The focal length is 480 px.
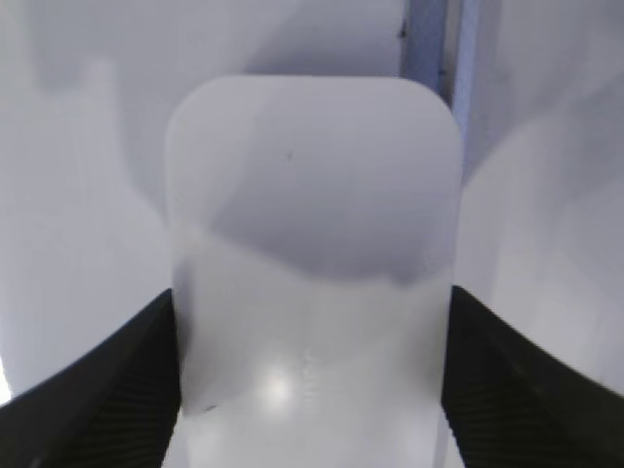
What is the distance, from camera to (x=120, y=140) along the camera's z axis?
13.6cm

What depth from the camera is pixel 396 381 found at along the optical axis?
11.2 cm

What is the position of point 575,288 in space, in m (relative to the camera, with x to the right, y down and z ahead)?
(0.089, 0.024, 0.164)

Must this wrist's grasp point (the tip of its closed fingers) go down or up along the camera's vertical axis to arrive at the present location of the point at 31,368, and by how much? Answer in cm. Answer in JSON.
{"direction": "down", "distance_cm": 2.4}

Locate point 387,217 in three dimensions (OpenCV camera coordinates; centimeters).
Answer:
(1.6, 0.0, 10.3)

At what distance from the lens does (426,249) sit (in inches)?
4.12

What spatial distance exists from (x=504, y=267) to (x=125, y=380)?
0.123m

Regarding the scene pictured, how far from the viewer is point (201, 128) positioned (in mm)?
98

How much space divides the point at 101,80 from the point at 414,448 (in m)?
0.125

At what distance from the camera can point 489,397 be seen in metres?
0.087

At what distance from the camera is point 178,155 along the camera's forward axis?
0.099 meters

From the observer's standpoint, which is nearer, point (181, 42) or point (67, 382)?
point (67, 382)

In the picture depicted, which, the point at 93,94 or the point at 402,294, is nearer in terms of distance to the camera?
the point at 402,294

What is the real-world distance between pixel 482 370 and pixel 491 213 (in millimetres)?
74

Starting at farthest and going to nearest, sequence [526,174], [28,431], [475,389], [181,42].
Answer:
[526,174]
[181,42]
[475,389]
[28,431]

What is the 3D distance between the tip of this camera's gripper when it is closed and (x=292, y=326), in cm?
1.5

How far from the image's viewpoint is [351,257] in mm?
104

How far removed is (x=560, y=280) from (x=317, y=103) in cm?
11.4

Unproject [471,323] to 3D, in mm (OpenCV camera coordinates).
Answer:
(32, 22, 97)

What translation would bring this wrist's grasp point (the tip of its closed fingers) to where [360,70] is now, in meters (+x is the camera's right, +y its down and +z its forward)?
(0.014, -0.066, 0.013)

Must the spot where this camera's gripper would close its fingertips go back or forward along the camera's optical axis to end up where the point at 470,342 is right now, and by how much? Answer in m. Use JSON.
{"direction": "back", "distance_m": 0.025}

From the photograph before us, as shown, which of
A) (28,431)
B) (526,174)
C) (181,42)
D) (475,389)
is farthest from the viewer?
(526,174)

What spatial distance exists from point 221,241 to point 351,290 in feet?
0.099

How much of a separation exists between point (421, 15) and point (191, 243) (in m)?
0.086

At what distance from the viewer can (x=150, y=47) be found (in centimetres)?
12.9

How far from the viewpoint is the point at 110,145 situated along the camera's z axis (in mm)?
137

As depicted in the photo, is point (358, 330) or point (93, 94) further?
point (93, 94)
